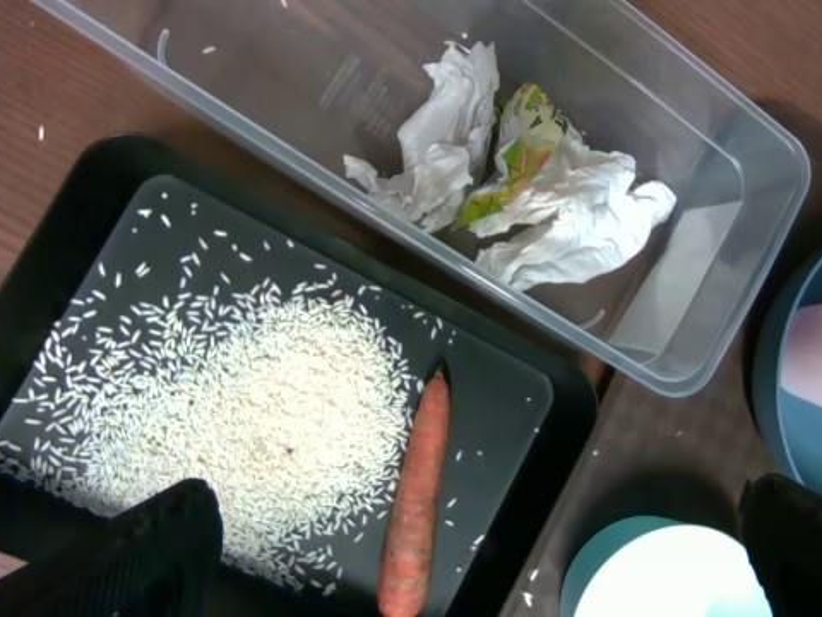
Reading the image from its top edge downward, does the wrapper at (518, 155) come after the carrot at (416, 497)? No
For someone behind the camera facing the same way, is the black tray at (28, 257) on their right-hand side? No
